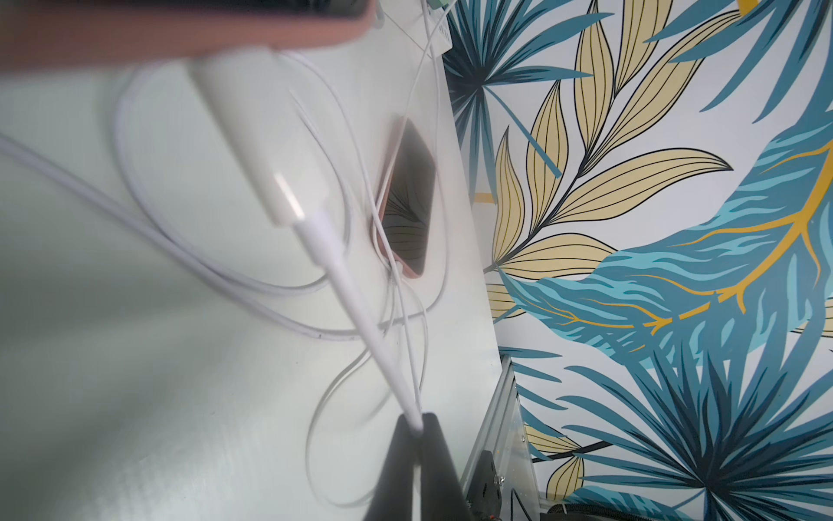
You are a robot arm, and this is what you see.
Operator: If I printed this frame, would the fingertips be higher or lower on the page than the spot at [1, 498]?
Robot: In the frame, the fingertips appear higher than the spot at [1, 498].
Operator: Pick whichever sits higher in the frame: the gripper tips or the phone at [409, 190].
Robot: The phone at [409, 190] is higher in the frame.
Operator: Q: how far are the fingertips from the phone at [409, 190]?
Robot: Estimated at 23.3 centimeters.
